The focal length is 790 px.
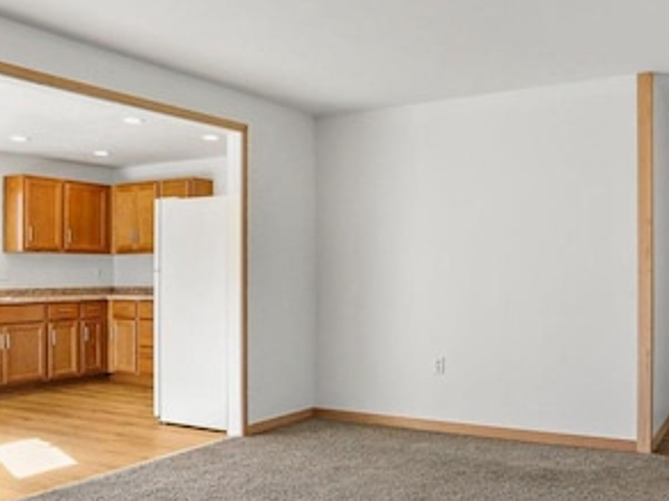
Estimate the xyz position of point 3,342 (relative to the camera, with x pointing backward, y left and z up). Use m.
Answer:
(-7.39, 3.07, -0.85)

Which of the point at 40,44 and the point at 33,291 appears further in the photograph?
the point at 33,291

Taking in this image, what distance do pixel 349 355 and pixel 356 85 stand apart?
2.07 m

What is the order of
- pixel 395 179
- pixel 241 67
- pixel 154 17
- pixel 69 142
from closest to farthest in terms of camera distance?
1. pixel 154 17
2. pixel 241 67
3. pixel 395 179
4. pixel 69 142

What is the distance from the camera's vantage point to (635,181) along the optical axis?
16.1 ft

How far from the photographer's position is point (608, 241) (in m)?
5.00

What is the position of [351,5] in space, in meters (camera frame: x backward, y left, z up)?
(-3.65, -0.08, 1.13)

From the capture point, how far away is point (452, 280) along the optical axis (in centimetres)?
558

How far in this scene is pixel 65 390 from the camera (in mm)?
7781

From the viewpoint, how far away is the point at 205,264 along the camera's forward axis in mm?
5863

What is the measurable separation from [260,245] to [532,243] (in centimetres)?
190

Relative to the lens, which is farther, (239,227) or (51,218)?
(51,218)

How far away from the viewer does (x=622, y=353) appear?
194 inches

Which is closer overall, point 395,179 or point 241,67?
point 241,67

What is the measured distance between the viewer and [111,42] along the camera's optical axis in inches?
167

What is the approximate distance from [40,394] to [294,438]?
3.29 metres

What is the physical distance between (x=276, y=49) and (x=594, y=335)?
2.67m

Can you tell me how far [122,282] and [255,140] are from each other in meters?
4.15

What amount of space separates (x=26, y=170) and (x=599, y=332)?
600 centimetres

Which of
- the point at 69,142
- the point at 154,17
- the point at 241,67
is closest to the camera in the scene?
the point at 154,17

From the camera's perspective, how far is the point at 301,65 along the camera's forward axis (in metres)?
4.69

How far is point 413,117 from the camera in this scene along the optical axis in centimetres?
577

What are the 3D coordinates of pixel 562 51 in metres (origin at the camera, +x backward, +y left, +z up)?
(-4.39, -1.28, 1.11)
